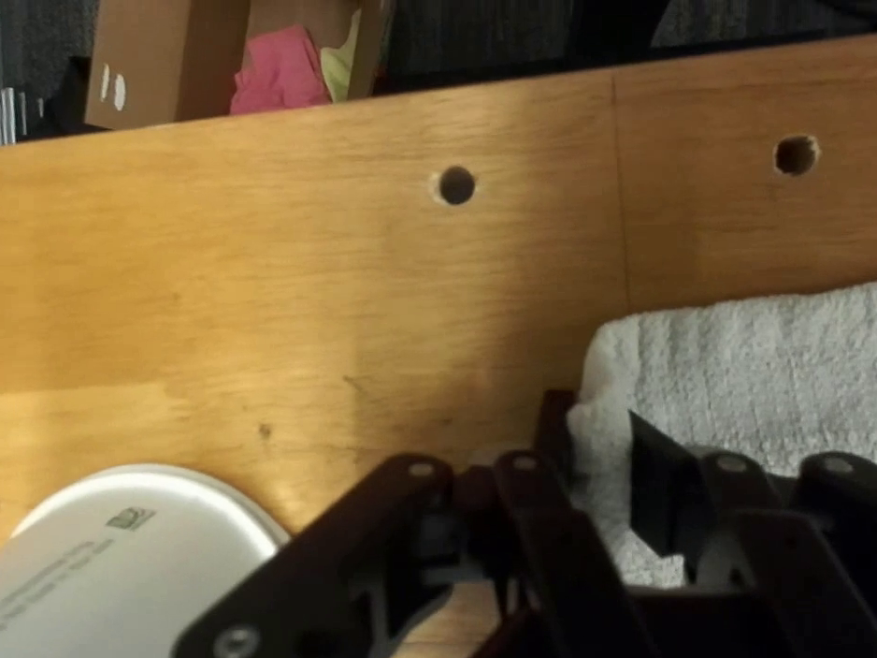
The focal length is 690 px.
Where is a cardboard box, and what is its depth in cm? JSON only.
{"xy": [167, 59], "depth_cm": 91.3}
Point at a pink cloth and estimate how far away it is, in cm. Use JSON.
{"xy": [280, 82], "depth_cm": 104.7}
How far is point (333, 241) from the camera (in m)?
0.182
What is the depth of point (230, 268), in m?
0.187
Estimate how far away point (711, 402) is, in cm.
16.1
